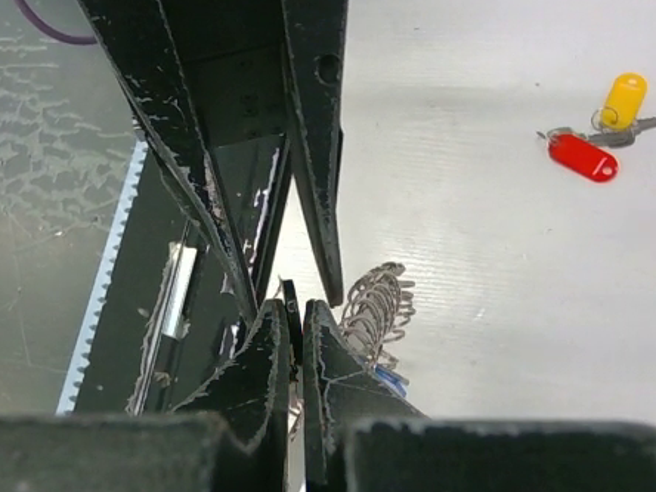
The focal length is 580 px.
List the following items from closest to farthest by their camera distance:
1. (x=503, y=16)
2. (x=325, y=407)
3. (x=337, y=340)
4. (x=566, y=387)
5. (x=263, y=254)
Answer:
(x=325, y=407) < (x=337, y=340) < (x=566, y=387) < (x=263, y=254) < (x=503, y=16)

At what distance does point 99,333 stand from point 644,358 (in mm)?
379

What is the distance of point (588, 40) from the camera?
17.40 inches

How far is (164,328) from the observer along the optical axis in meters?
0.426

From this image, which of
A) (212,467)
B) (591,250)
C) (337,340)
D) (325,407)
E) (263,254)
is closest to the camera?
(212,467)

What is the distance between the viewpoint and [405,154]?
1.440 ft

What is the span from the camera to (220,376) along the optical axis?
94 mm

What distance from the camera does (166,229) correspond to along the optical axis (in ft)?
1.484

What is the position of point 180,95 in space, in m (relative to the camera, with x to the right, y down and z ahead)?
(-0.043, -0.044, 0.166)

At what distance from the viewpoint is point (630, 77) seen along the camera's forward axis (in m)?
0.421

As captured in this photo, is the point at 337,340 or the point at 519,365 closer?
the point at 337,340

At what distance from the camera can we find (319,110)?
0.580 feet

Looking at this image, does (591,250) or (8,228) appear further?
(8,228)

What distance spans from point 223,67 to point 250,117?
1.09 inches

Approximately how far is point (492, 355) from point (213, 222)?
259 millimetres

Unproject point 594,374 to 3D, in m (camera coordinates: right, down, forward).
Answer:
(0.168, 0.081, 0.367)

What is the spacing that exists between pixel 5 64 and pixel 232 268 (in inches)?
19.24

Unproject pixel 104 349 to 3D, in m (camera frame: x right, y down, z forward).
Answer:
(-0.169, 0.078, 0.429)

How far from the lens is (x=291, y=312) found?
13.2 cm

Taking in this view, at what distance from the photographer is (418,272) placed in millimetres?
408

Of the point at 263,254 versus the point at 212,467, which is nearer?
the point at 212,467

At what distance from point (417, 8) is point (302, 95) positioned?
0.351 m

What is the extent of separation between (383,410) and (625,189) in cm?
38.1
